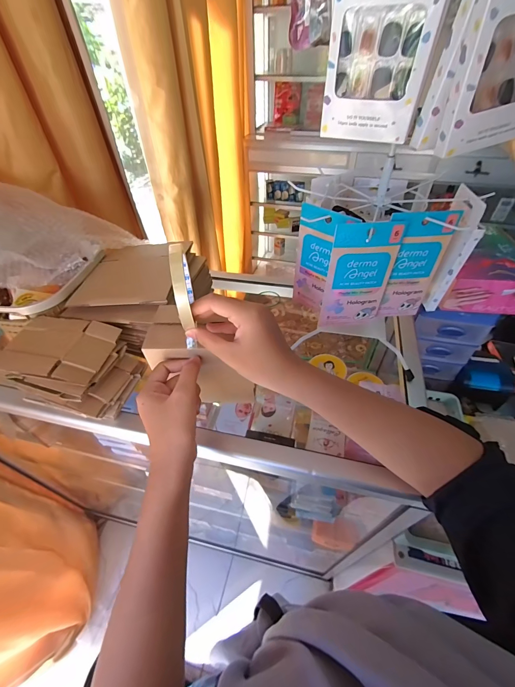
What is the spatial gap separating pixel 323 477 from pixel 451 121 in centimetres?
36.1

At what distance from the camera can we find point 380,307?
0.40 metres

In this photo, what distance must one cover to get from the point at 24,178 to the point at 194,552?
51.55 inches

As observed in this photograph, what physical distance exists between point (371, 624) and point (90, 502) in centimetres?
124.9

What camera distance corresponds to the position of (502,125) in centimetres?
21.8

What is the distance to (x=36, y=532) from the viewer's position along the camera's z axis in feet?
2.94

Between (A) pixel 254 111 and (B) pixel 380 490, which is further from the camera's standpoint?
(A) pixel 254 111

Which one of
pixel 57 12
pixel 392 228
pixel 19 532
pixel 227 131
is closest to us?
pixel 392 228

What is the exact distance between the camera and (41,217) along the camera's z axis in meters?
0.56

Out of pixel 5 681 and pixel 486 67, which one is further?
pixel 5 681

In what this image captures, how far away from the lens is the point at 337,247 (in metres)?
0.33

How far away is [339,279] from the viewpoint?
1.177ft

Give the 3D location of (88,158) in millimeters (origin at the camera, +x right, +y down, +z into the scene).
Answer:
(-402, -440, 704)

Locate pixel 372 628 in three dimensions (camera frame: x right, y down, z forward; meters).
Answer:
(0.091, 0.225, 0.233)

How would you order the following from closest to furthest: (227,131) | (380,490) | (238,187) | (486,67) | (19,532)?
1. (486,67)
2. (380,490)
3. (19,532)
4. (227,131)
5. (238,187)

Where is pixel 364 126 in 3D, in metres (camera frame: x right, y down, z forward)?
(0.086, -0.174, 0.237)

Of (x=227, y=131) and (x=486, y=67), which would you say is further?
(x=227, y=131)

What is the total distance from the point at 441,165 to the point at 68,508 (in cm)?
210.8

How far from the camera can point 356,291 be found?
1.221 ft

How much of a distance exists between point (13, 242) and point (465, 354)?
2.920 feet

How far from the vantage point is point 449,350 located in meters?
0.61

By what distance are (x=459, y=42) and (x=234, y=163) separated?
1.46m

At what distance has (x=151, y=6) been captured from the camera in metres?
0.78
